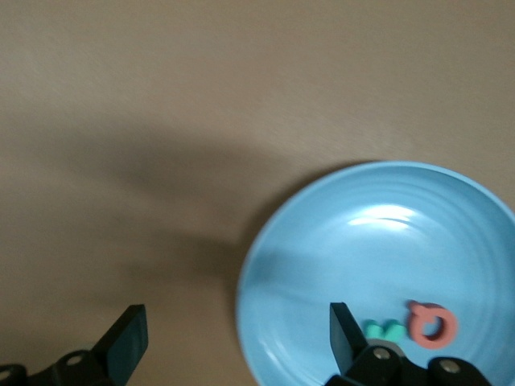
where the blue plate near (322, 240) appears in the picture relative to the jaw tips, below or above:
above
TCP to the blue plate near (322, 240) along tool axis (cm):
5.2
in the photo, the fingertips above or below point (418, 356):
above
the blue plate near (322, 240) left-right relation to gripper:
right
